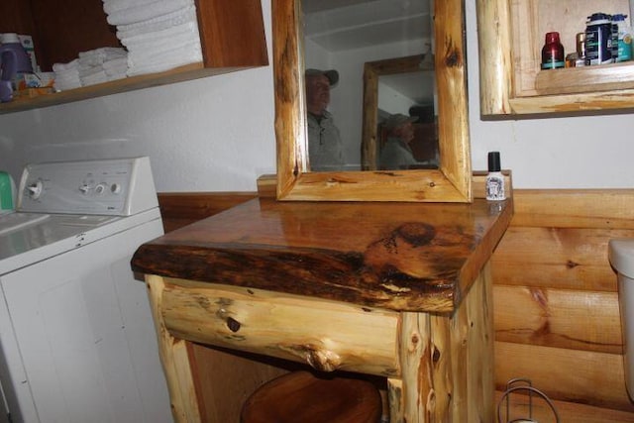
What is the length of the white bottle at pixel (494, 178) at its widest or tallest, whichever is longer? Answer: 0.4 feet
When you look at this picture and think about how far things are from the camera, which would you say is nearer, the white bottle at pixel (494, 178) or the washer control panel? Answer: The white bottle
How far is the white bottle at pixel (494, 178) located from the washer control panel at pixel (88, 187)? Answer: 4.2 feet
